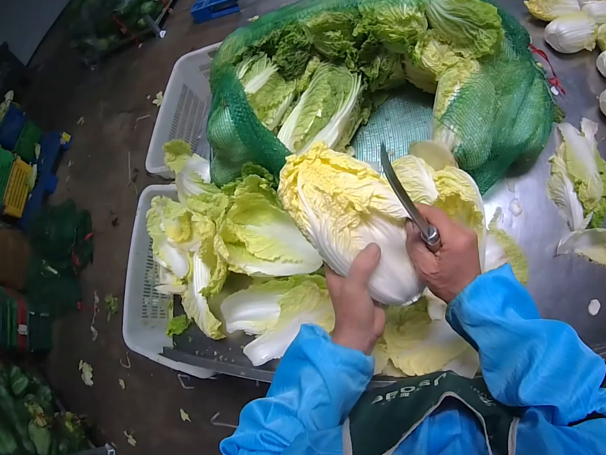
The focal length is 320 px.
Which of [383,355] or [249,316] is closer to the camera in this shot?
[383,355]

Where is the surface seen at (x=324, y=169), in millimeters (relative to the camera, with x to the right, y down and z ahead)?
(22, -61, 328)

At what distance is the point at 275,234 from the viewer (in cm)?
61.6

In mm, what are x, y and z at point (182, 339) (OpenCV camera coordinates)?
(-281, 259, 657)

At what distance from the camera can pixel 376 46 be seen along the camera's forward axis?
54.8 centimetres

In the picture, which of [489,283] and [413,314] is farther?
[413,314]

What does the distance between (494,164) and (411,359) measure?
36.9cm

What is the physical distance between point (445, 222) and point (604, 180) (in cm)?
50.7

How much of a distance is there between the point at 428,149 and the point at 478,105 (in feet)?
0.412

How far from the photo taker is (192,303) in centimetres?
61.5

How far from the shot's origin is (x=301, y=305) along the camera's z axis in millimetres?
555

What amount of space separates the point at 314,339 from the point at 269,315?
25.0cm

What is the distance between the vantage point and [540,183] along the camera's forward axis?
50.3 cm

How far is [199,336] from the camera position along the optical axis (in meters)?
0.643

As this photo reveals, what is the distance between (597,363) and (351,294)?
0.288 m

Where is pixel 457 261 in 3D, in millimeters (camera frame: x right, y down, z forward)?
(149, 36, 282)

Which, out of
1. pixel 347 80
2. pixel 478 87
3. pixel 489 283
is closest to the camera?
pixel 489 283

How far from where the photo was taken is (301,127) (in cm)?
58.1

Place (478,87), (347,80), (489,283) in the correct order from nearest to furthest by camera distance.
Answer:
1. (489,283)
2. (478,87)
3. (347,80)

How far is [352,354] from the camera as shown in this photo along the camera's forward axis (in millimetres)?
315

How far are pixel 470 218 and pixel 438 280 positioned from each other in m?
0.205

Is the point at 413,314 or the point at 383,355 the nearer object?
the point at 383,355

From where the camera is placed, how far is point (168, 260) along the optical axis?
2.135ft
